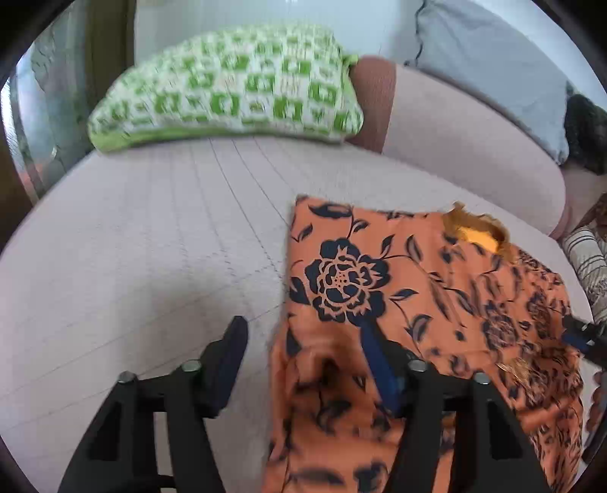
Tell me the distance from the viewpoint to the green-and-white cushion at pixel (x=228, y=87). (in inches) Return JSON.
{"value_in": 10.0}
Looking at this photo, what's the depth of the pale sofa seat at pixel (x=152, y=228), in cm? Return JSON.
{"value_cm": 20.0}
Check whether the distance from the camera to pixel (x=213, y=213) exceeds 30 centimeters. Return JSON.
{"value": false}
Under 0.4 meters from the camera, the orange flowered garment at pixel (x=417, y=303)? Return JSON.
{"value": true}
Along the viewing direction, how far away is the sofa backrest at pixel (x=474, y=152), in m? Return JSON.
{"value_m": 0.379}
